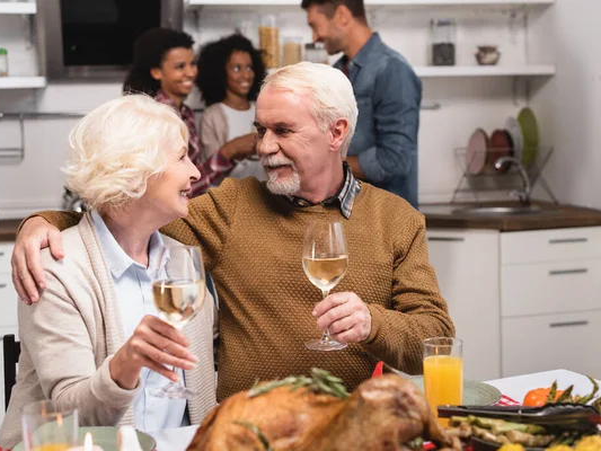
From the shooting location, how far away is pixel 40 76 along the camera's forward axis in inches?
160

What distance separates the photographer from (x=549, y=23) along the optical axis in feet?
14.5

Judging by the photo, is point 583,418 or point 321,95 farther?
point 321,95

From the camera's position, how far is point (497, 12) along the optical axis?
4.57 meters

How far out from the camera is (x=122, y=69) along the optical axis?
410cm

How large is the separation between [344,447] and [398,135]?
225 centimetres

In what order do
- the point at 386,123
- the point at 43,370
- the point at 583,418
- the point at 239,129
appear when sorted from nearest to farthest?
the point at 583,418, the point at 43,370, the point at 386,123, the point at 239,129

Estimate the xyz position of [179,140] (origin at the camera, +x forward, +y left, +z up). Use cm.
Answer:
(182, 24, 17)

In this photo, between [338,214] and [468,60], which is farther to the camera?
[468,60]

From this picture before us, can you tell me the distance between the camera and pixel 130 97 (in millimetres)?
1828

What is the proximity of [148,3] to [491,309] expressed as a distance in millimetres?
1964

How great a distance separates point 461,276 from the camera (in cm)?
376

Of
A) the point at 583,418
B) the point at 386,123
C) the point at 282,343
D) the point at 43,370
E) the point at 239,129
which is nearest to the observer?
the point at 583,418

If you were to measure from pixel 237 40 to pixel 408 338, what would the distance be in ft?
7.74

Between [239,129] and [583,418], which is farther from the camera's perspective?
[239,129]

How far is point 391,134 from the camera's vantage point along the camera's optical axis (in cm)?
323

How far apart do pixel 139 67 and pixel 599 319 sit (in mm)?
2157

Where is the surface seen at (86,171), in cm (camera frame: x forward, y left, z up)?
(175, 41, 10)

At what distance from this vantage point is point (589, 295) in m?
3.84

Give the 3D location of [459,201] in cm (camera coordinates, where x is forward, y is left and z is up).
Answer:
(457, -79, 12)

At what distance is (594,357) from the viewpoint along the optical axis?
3.88 m

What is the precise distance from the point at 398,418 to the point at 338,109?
116 centimetres

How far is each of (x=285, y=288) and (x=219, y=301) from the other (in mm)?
177
